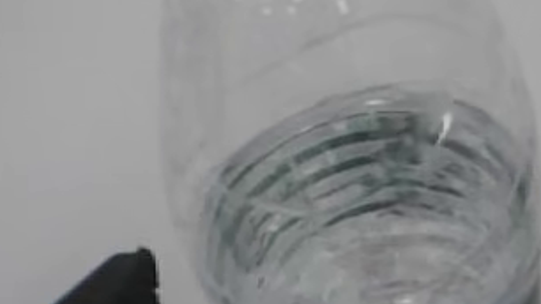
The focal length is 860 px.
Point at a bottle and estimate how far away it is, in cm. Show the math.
Location: (358, 60)
Opposite edges: (163, 142), (530, 108)
Span in pixels = sqrt((530 - 163)**2 + (142 - 108)**2) = 369 px
Actual span ~ 12.6 cm
Distance = focal length * actual span / span in pixels = 860 * 12.6 / 369 = 29.4 cm
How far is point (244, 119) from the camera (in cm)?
30.1
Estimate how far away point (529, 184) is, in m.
0.260
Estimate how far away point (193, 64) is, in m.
0.327
